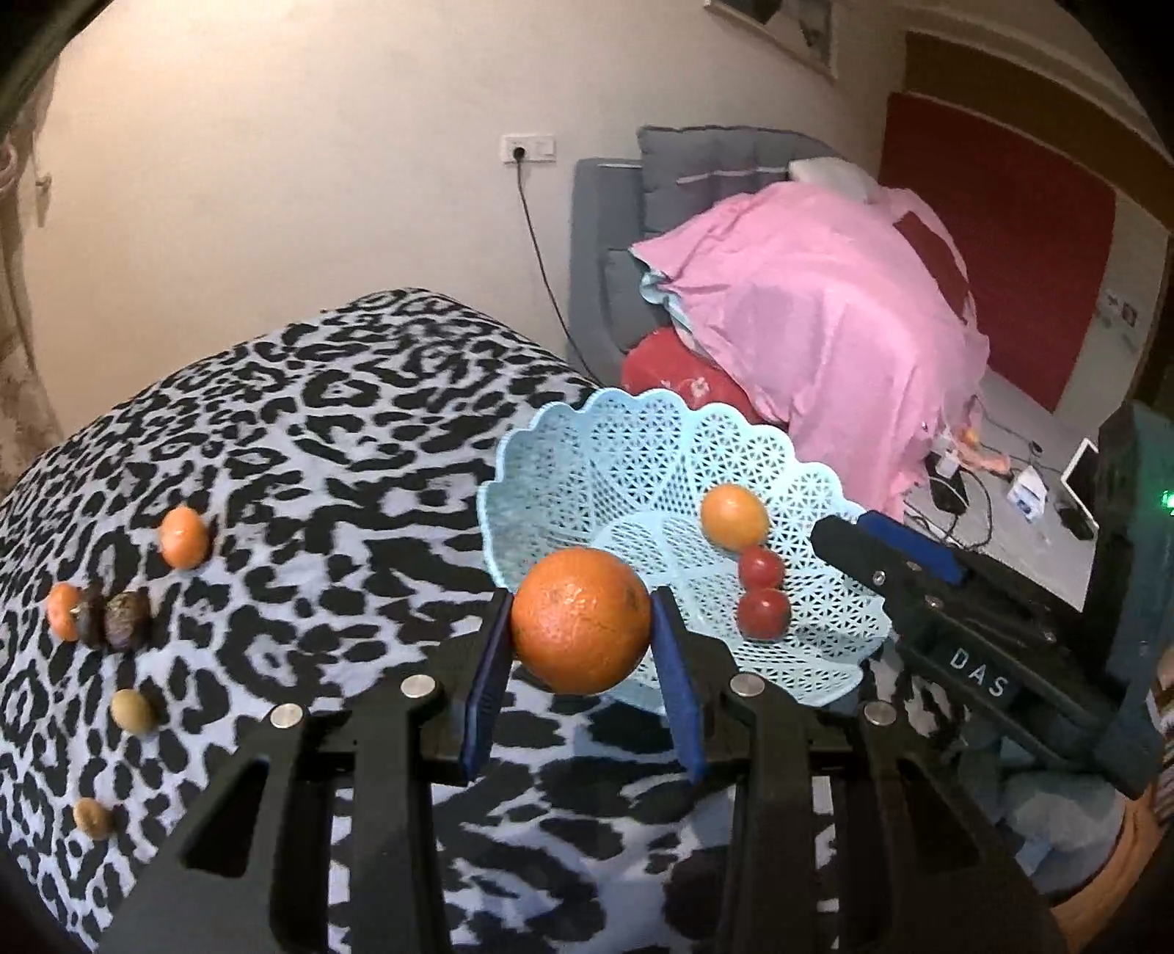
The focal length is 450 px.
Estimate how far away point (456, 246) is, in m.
1.124
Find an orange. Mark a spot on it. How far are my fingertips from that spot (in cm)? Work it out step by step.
Where the fingertips would meet: at (581, 602), depth ≈ 13.1 cm
Orange: at (580, 617), depth ≈ 10.2 cm
Forward = object depth − fingertip depth = 10.2 − 13.1 = -2.9 cm
Right of the fingertips ≈ 0.0 cm
Down from the fingertips ≈ -0.4 cm
Total distance = √(forward² + right² + down²) = √((-2.9)² + 0.0² + (-0.4)²) = 2.9 cm
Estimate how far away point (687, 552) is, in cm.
26.3
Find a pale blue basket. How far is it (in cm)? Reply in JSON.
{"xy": [617, 475], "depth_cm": 29.0}
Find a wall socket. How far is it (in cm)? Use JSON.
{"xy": [540, 144], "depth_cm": 106.1}
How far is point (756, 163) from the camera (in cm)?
124.5
